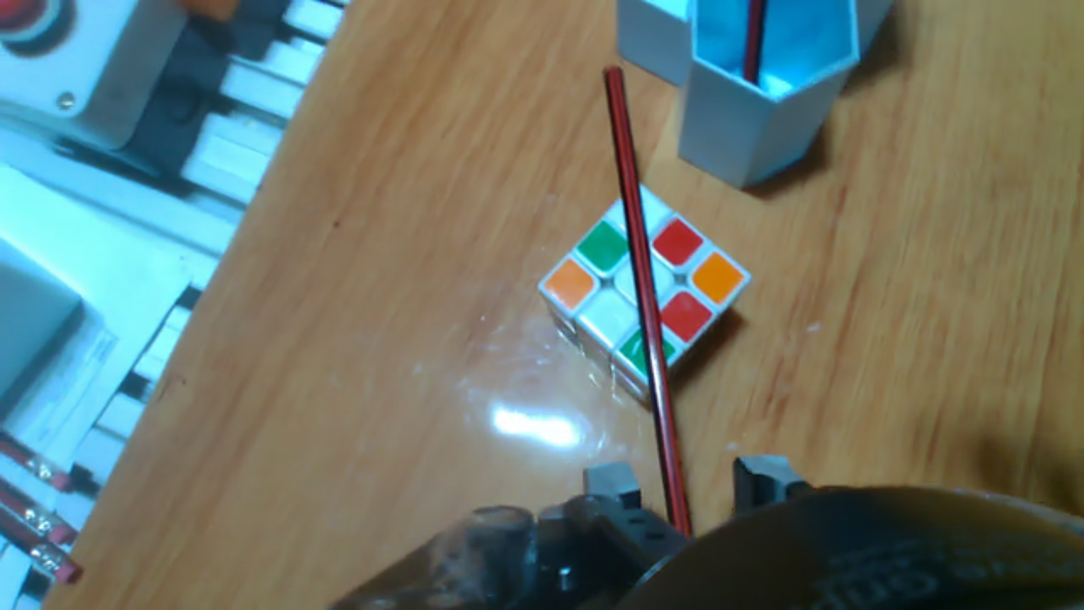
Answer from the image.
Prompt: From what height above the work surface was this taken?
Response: About 322 mm

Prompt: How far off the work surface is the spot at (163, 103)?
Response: About 28 mm

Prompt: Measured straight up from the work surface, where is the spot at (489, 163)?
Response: About 0 mm

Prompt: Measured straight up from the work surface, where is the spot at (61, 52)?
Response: About 68 mm

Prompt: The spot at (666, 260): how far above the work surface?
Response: About 55 mm

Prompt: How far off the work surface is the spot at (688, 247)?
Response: About 56 mm

